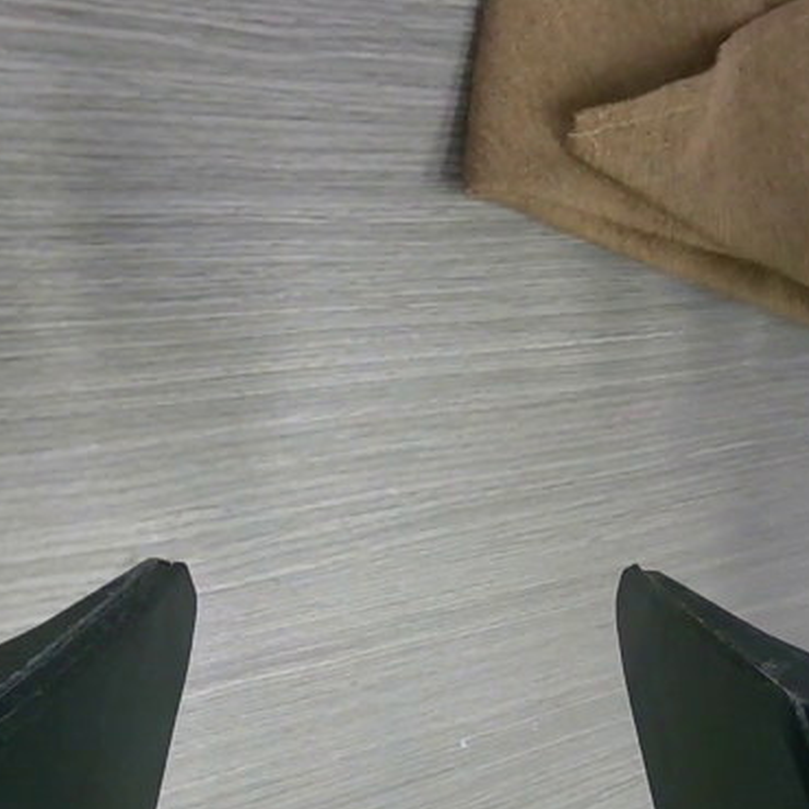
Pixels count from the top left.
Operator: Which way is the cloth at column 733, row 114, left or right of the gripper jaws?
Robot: From what I can see, right.
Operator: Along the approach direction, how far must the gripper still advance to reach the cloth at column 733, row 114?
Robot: 225 mm or so.
